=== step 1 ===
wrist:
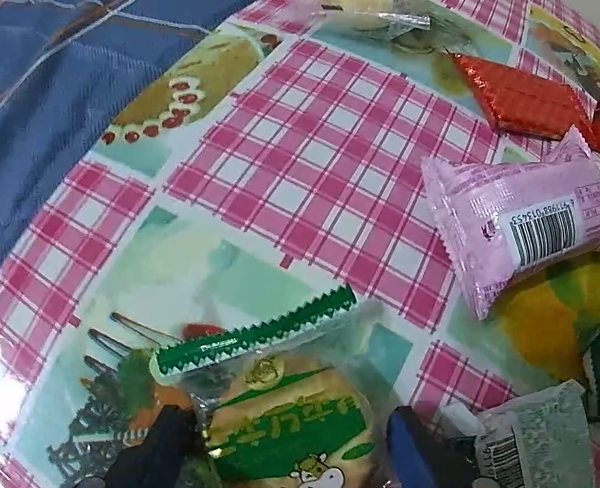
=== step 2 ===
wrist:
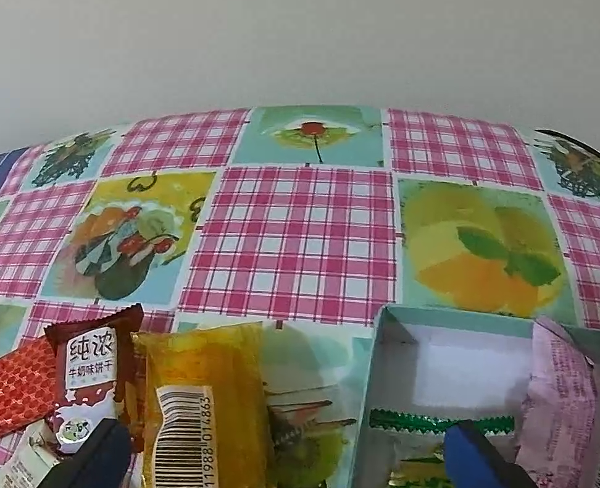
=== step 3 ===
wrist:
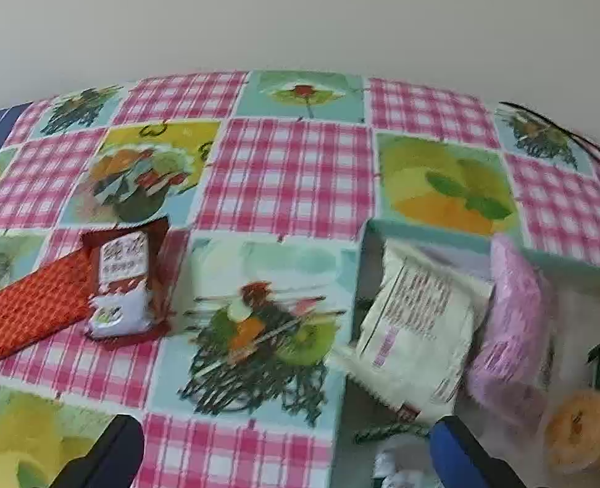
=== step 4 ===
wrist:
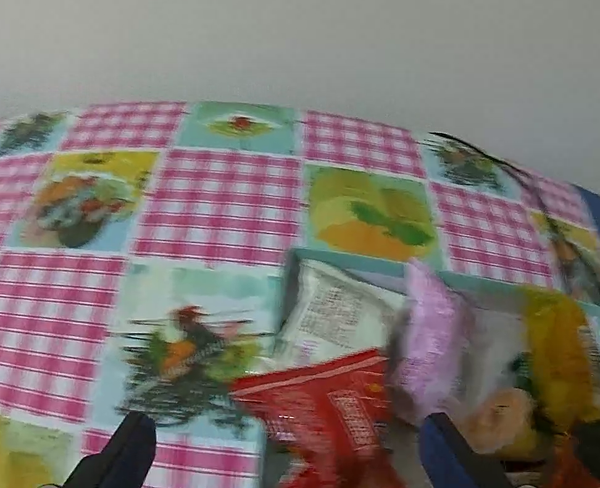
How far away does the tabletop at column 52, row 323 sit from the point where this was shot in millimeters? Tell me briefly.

That's 213 mm.

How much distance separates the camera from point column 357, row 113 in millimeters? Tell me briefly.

The camera is 415 mm from point column 357, row 113.

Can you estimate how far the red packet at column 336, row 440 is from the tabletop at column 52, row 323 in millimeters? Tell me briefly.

~202 mm

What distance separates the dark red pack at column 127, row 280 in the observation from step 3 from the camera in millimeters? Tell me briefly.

About 203 mm from the camera.

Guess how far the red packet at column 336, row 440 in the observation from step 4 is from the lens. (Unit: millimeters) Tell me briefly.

I'd say 129 mm.

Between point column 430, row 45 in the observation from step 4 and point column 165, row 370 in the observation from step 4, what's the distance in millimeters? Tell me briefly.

~400 mm

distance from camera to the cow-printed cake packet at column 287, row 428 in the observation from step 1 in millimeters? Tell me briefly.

Its depth is about 95 mm.

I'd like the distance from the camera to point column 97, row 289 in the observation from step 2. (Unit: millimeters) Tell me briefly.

That's 221 mm.

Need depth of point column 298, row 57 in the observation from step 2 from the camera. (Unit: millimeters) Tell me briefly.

It's about 309 mm away.

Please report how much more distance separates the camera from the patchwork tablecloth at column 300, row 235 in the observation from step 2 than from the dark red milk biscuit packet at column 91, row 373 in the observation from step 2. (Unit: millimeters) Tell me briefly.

70 mm, approximately.

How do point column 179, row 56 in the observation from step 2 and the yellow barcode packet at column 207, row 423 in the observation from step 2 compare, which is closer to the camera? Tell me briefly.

the yellow barcode packet at column 207, row 423 in the observation from step 2

